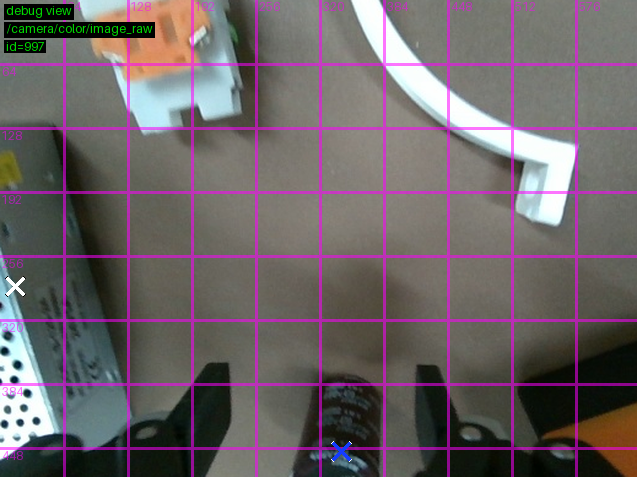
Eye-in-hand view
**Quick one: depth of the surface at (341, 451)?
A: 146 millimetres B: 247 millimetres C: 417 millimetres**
A

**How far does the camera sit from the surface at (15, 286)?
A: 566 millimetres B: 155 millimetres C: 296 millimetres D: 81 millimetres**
B

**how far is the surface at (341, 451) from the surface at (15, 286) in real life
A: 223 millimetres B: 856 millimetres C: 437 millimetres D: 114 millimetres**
D

